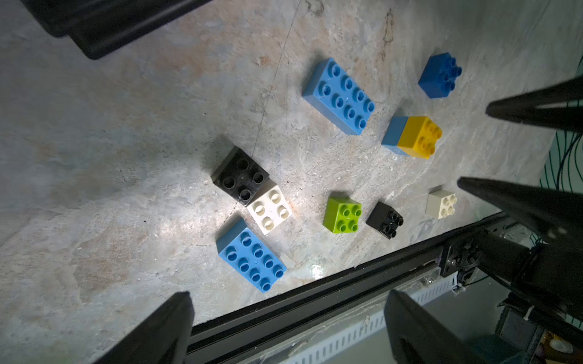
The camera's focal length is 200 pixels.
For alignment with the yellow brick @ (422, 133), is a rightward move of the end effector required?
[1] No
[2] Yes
2
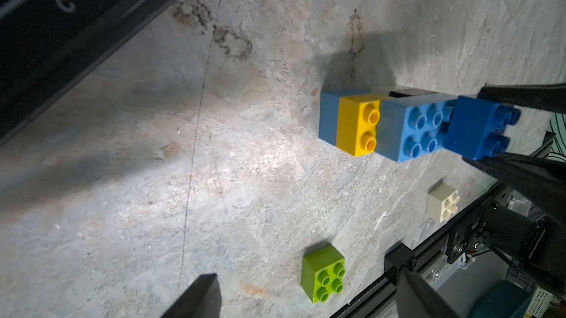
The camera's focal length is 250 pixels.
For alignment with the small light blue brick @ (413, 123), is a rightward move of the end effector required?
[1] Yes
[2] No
1
